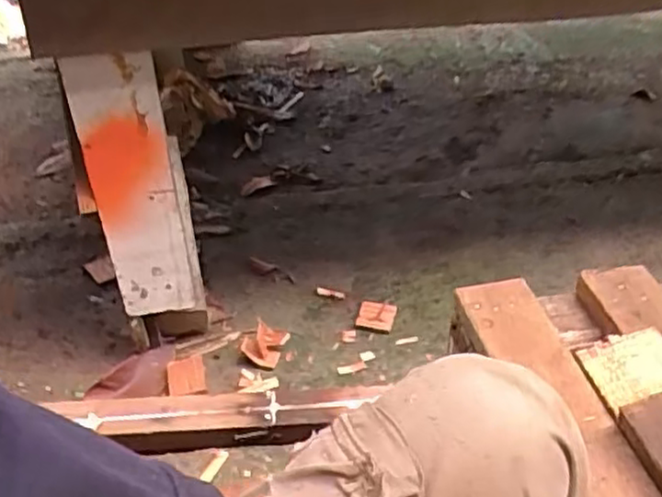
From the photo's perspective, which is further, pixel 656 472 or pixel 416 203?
pixel 416 203

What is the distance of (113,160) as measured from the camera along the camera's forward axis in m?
0.84

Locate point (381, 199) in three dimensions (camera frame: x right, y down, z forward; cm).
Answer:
(10.6, -10.4, 146.7)

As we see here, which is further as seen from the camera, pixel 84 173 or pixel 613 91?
pixel 613 91

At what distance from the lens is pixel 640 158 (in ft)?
5.21

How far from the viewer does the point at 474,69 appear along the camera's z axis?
2030mm

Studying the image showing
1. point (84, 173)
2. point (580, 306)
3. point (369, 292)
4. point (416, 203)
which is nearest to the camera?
point (580, 306)

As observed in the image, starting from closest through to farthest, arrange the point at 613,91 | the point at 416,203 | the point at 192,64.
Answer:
the point at 416,203, the point at 613,91, the point at 192,64

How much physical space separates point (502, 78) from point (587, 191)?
24.99 inches

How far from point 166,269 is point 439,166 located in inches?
31.25

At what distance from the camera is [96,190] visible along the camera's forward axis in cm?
87.6

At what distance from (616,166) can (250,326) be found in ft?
3.06

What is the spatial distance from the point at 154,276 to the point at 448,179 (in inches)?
29.16

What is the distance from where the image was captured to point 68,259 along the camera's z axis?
1.27 metres

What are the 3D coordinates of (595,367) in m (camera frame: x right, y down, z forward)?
(0.185, 0.083, 0.485)

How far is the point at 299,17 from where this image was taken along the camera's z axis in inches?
26.47

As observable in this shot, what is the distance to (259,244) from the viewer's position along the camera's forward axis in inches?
52.23

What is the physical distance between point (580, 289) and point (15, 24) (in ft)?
7.07

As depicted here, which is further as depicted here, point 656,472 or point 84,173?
point 84,173

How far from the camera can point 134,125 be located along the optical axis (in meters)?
0.84

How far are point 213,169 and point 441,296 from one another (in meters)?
0.69

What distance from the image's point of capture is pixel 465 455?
30.7cm

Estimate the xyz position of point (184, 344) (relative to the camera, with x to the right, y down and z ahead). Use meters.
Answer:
(-0.233, 0.153, 1.102)
